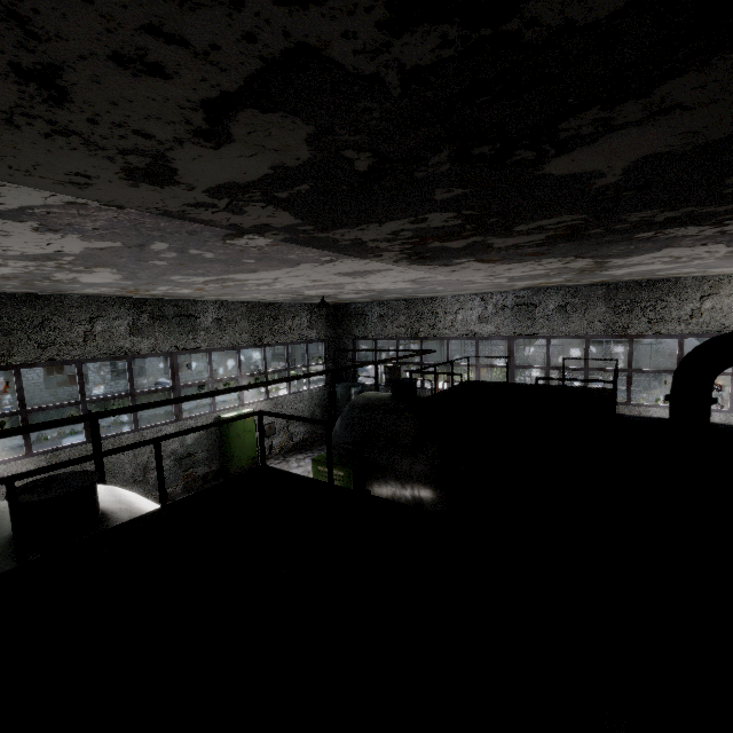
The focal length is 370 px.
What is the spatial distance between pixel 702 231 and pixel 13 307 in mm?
14376

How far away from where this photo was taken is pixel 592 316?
13.2 m

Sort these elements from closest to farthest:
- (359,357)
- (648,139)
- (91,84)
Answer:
(91,84) → (648,139) → (359,357)

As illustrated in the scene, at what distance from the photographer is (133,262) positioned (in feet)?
19.5

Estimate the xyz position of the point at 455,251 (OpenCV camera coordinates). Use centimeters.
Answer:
(145, -187, 597)

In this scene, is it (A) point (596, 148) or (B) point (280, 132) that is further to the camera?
(A) point (596, 148)

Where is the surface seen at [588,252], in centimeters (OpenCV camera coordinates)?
(395, -203, 654)

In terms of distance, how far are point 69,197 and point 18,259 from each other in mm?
3509

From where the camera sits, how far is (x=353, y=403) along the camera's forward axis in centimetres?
1037

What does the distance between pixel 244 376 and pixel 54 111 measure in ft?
45.5

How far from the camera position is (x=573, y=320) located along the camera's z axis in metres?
13.5

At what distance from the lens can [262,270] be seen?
7250 mm

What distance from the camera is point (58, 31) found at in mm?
1369

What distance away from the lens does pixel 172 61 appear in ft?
5.06

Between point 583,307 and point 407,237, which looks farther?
point 583,307

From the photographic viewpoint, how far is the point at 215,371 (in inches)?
1436

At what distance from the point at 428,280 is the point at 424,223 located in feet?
19.0

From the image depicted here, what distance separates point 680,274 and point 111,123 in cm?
1390

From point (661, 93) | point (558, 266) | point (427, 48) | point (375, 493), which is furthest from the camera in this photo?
point (375, 493)

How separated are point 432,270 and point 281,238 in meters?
4.32

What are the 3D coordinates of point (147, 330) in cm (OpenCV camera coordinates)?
(-716, -118, 1197)

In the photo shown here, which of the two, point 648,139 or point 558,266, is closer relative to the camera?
point 648,139

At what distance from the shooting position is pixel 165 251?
518 centimetres
